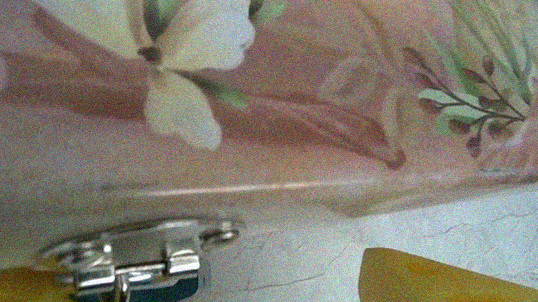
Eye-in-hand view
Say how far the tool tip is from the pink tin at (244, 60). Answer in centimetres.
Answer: 6 cm
